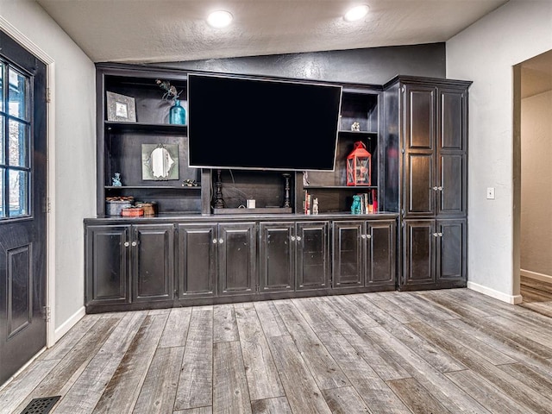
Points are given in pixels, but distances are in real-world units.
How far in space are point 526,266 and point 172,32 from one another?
5.00 m

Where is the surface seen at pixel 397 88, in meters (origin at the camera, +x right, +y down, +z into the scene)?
(1.34, -1.31, 3.38)

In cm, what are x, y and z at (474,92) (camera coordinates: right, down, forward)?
(224, -129, 344)

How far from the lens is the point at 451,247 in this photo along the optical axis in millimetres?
3504

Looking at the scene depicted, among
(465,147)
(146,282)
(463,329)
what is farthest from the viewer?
(465,147)

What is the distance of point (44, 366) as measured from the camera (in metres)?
1.93

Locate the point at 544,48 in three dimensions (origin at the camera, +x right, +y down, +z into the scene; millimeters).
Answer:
(2391, -1409, 2715)

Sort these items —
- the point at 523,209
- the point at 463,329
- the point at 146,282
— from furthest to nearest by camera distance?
1. the point at 523,209
2. the point at 146,282
3. the point at 463,329

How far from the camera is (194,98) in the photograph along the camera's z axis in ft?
9.95

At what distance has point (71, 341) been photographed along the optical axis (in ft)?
7.43

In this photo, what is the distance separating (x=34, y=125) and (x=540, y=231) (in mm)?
5389

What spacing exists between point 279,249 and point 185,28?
7.14 feet

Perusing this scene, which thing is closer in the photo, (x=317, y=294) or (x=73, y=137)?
(x=73, y=137)

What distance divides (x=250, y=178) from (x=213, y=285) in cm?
130

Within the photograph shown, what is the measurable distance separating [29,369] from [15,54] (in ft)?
6.31

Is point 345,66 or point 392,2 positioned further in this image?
point 345,66

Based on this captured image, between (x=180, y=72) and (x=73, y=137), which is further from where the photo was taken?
(x=180, y=72)

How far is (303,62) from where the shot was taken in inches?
141

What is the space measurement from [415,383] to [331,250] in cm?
163

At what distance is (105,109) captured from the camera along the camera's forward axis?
309 centimetres

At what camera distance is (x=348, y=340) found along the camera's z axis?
2.28 m

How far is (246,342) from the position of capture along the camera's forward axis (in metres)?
2.24

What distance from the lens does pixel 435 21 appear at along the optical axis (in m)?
3.24
